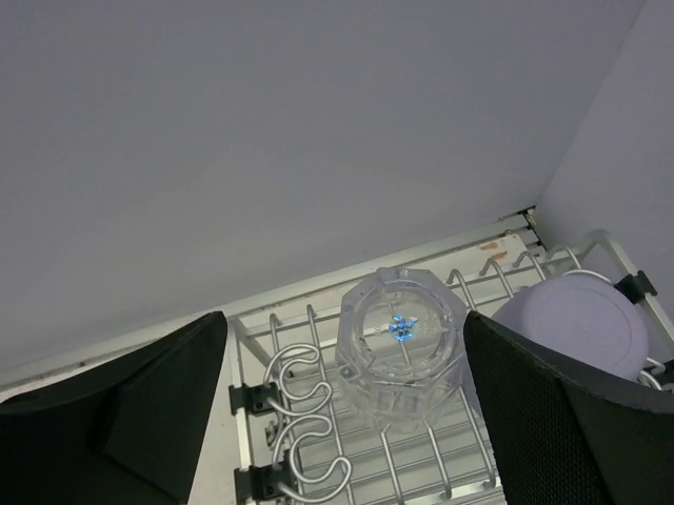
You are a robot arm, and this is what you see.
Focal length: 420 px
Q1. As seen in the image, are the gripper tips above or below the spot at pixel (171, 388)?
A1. above

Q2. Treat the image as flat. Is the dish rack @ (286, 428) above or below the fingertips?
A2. below

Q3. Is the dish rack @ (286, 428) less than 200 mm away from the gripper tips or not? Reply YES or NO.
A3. YES

